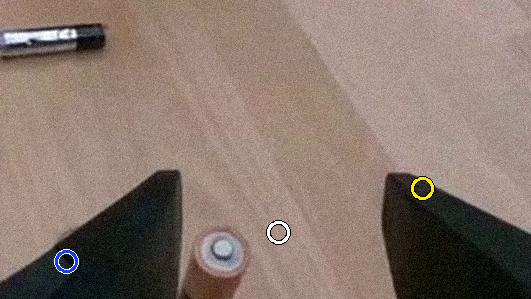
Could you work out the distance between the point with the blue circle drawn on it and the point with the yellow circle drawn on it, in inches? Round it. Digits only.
2
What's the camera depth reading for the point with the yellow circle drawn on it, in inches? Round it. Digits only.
4
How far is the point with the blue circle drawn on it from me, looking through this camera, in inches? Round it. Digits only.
3
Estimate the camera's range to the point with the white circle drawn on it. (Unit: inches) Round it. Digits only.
9
